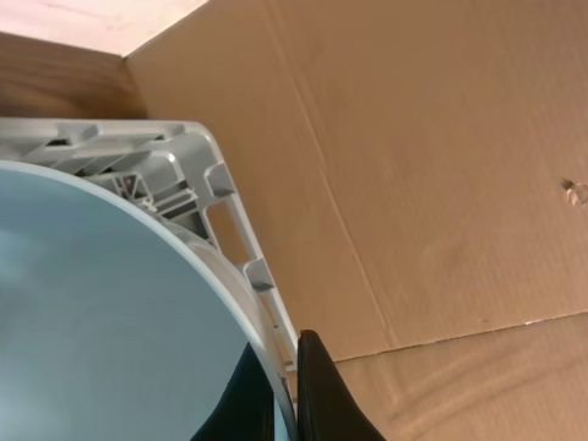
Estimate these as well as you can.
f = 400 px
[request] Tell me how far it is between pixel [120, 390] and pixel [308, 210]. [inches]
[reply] 12.0 inches
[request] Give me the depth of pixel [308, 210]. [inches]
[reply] 16.4 inches
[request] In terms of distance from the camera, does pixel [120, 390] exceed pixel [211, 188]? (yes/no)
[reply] No
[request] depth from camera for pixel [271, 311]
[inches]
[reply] 15.0 inches
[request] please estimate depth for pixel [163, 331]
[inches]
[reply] 4.7 inches
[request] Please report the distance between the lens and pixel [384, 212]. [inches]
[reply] 15.4 inches
